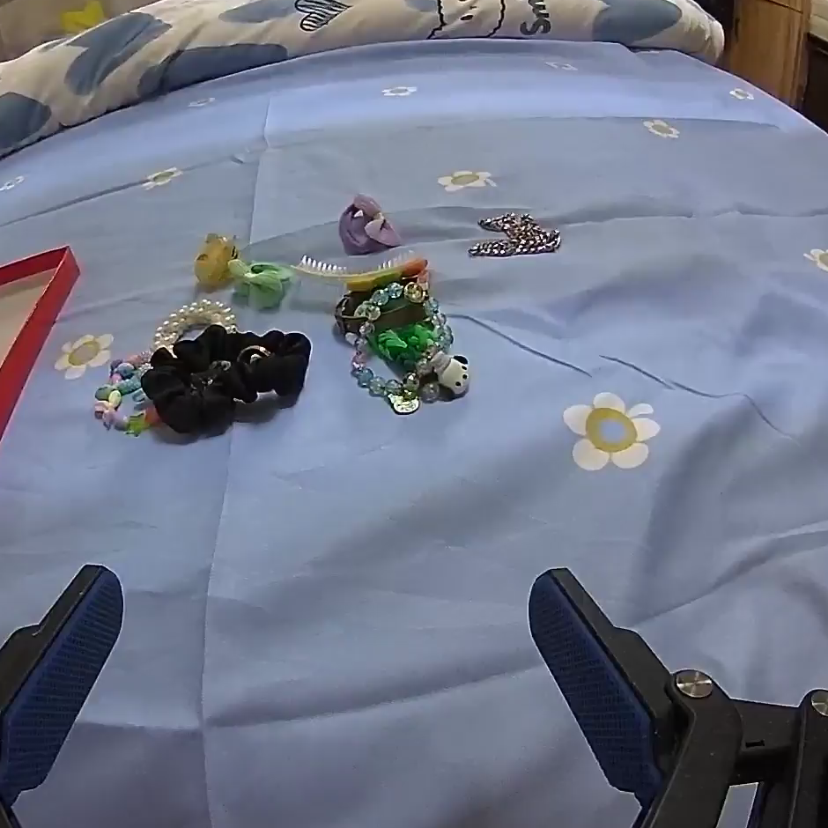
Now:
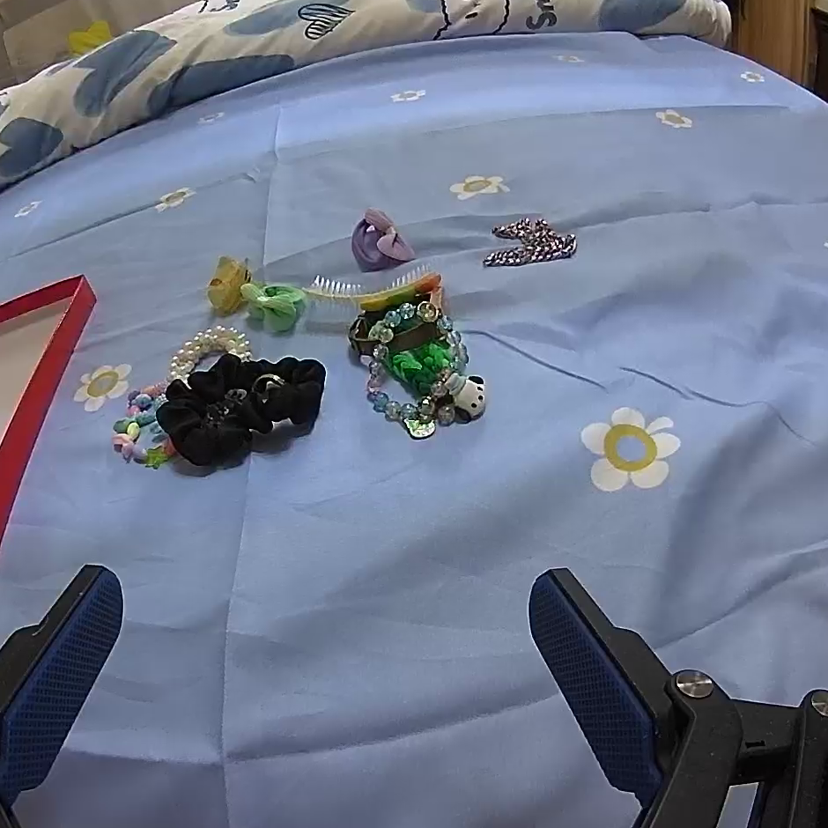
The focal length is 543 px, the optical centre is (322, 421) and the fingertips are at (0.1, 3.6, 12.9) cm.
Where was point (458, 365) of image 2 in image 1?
[443, 344]
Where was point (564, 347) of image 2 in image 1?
[548, 334]
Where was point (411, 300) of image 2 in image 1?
[399, 281]
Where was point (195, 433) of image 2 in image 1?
[179, 401]
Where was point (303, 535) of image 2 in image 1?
[286, 503]
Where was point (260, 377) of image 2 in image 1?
[245, 349]
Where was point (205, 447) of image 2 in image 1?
[189, 414]
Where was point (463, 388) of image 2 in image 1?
[448, 367]
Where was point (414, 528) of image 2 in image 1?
[398, 499]
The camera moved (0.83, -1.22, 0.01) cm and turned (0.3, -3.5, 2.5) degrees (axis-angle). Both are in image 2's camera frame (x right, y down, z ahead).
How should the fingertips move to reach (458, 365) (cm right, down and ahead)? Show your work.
Match in image 1: (443, 344)
Lens distortion: small
With the camera's turn undone = (443, 344) rotated by (-0.3, 3.5, -2.5) degrees = (475, 340)
Parallax in y = 340 − 365 = -25 px
Pixels from centre = 340 − 421 = -81 px
Depth = (focal length × move down − pixels from centre × move ahead) ÷ parallax = (543 × (-1.22) − (-81) × 0.01) ÷ (-25) = (-662.46 − (-0.81)) ÷ (-25) = -661.65 ÷ (-25) = 26.5 cm
Right of the camera ≈ 6.8 cm
Down from the camera ≈ -2.8 cm
From the fingertips = (right, down, depth) − fingertips = (6.8, -2.8, 26.5) − (0.1, 3.6, 12.9) = (6.7, -6.4, 13.6) cm
Between the fingers? no
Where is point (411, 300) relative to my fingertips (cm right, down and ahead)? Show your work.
Match in image 1: (399, 281)
Lens distortion: small
With the camera's turn undone = (399, 281) rotated by (-0.3, 3.5, -2.5) degrees = (427, 279)
Parallax in y = 279 − 300 = -21 px
Pixels from centre = 279 − 421 = -142 px
Depth = (focal length × move down − pixels from centre × move ahead) ÷ parallax = (543 × (-1.22) − (-142) × 0.01) ÷ (-21) = (-662.46 − (-1.42)) ÷ (-21) = -661.04 ÷ (-21) = 31.5 cm
Right of the camera ≈ 5.3 cm
Down from the camera ≈ -7.2 cm
From the fingertips = (right, down, depth) − fingertips = (5.3, -7.2, 31.5) − (0.1, 3.6, 12.9) = (5.2, -10.8, 18.6) cm
Between the fingers? no
